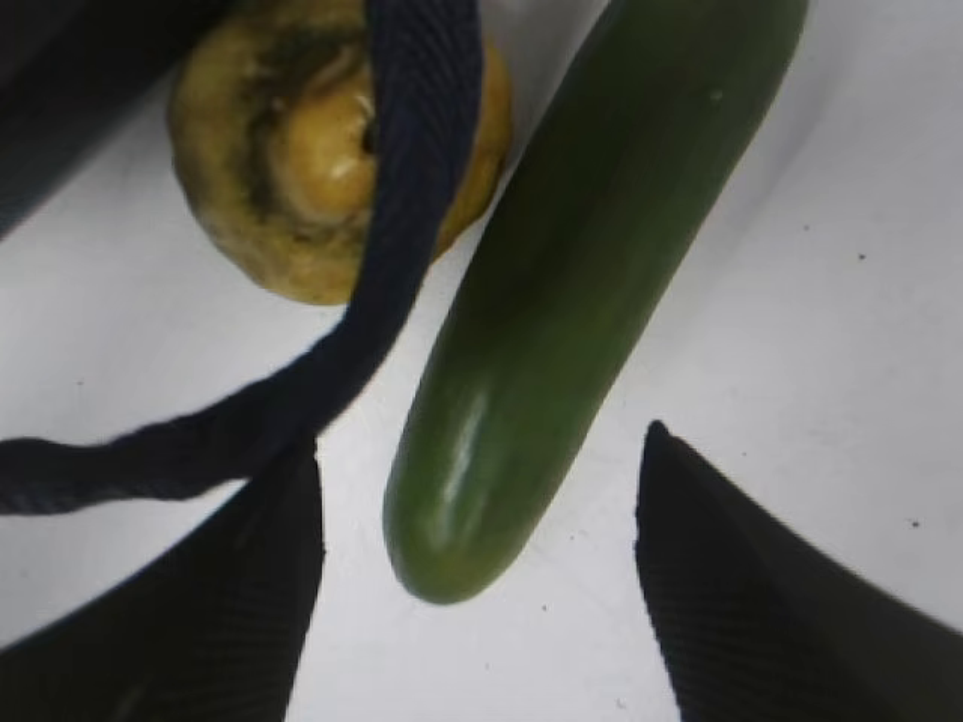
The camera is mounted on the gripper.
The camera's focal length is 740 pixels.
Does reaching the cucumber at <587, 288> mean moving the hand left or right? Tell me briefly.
Hmm, right.
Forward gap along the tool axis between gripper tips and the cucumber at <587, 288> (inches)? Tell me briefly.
Something like 1.8 in.
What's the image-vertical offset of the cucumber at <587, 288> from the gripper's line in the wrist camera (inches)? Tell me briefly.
A correction of 0.7 in up.
